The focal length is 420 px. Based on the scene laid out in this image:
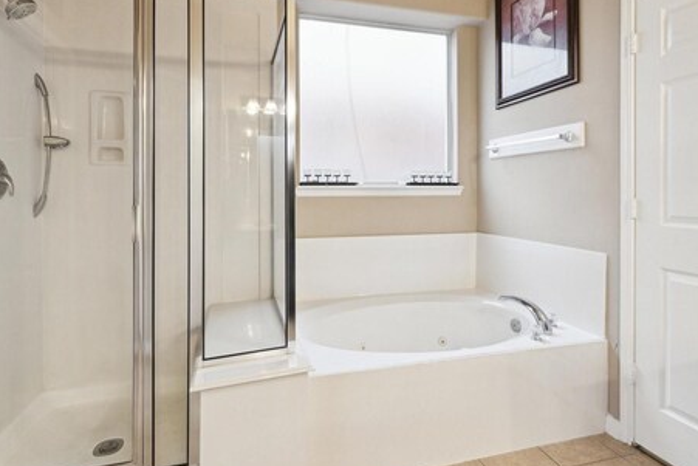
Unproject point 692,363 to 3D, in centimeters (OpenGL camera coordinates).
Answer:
(130, -48, -166)

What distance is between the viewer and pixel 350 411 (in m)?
1.65

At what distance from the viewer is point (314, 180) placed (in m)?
2.59

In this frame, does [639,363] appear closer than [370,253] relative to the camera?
Yes

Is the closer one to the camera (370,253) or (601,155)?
(601,155)

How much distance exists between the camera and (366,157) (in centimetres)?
277

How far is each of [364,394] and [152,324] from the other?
86cm

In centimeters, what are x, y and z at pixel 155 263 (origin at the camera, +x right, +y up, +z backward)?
(-78, -12, -168)

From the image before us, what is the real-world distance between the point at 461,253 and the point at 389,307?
0.71m

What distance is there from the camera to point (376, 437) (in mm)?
1694

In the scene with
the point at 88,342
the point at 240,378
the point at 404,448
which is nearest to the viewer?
the point at 240,378

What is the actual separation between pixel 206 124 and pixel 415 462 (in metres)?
1.61

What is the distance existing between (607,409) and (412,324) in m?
1.02

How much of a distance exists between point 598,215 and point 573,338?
584 mm

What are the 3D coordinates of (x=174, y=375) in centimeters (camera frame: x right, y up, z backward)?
(-71, -57, -174)

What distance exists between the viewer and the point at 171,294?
174cm

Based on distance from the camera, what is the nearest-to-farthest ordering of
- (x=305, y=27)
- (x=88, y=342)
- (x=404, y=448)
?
(x=404, y=448) → (x=88, y=342) → (x=305, y=27)

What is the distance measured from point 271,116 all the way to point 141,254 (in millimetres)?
772

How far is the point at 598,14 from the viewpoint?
6.34 feet

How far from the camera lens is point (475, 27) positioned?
2811 mm

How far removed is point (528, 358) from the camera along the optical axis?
74.2 inches

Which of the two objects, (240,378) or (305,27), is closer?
(240,378)

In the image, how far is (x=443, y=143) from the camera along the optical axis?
2.94 meters
